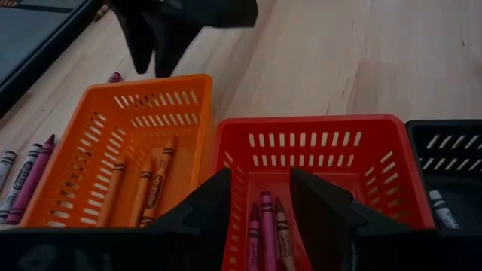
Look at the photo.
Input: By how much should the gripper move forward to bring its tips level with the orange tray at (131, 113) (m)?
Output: ~0.120 m
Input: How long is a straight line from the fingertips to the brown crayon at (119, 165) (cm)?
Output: ~16.1 cm
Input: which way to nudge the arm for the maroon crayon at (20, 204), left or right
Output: Left
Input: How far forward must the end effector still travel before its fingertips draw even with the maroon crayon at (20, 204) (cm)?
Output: ~8.8 cm
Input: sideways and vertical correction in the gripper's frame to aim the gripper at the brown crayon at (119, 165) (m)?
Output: Left: 0.121 m, down: 0.042 m
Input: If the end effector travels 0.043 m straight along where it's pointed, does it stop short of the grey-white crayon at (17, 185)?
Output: Yes
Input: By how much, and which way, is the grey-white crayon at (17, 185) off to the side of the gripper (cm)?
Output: Left: 22.4 cm
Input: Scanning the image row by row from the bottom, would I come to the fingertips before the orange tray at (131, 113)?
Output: Yes
